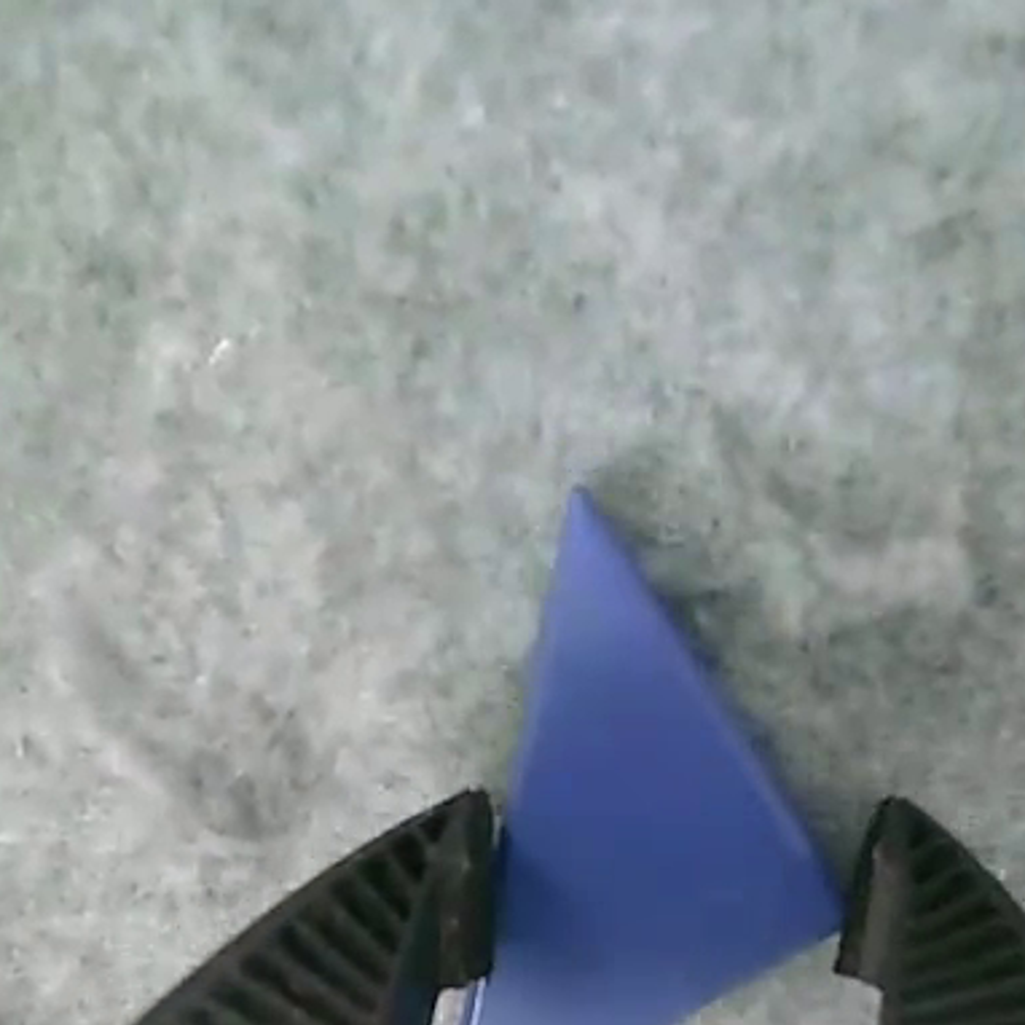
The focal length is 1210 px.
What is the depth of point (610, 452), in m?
0.110
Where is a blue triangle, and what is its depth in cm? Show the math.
Location: (623, 763)
Edges: (506, 818), (830, 881)
Size in pixels = sqrt((830 - 506)**2 + (881 - 818)**2) = 330 px
Physical size ~ 3.1 cm
Distance from the camera = focal length * physical size / size in pixels = 1210 * 3.1 / 330 = 11.4 cm
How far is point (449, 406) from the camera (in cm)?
11.0
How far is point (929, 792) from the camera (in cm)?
11.5
